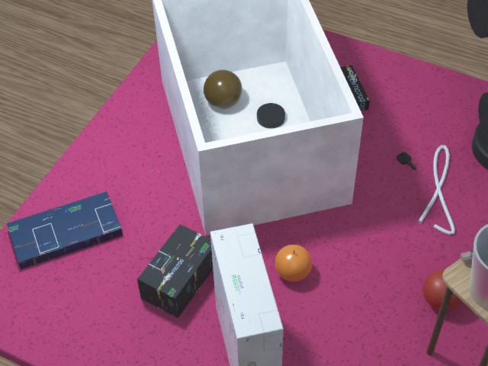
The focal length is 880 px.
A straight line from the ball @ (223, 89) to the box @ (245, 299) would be 55 cm long.
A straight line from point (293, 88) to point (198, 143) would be 42 cm long.
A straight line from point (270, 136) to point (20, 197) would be 142 cm long.
